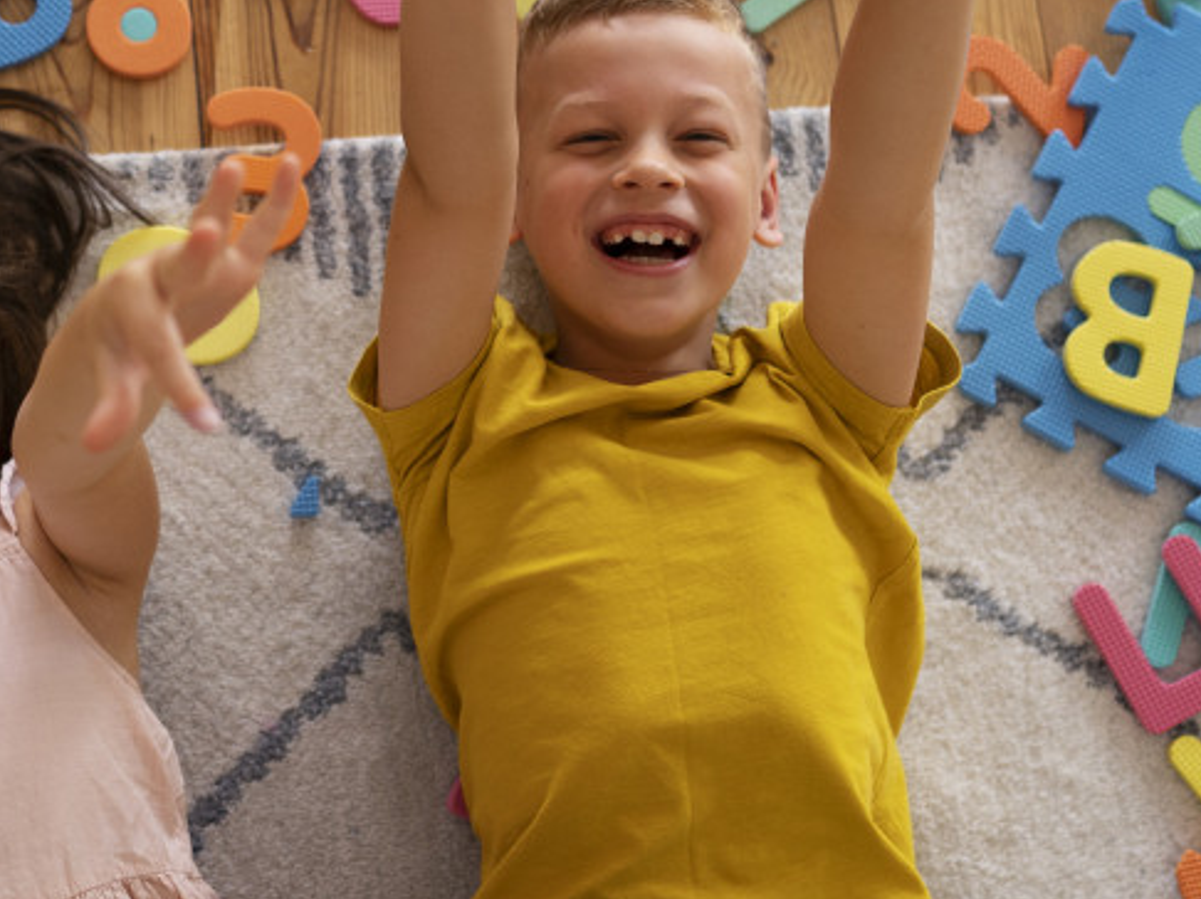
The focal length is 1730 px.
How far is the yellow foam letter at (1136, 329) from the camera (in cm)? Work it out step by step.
Endpoints: (1139, 242), (1110, 406)
Real size ≈ 12.9 cm
Size in the image = sqrt((1139 - 1110)^2 + (406 - 242)^2) = 167 px
Distance from the camera = focal length * real size / size in the image = 1730 * 12.9 / 167 = 133.6 cm
